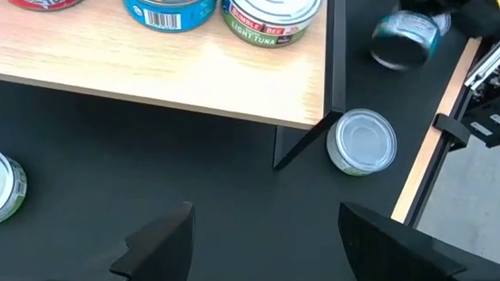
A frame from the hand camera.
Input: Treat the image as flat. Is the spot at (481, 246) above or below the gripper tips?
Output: below
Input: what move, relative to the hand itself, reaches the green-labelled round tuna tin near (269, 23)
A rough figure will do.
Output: 1 cm right / 8 cm up / 16 cm forward
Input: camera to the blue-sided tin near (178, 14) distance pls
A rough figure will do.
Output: 23 cm
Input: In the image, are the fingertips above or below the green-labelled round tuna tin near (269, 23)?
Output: below
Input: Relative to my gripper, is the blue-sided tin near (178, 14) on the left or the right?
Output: left
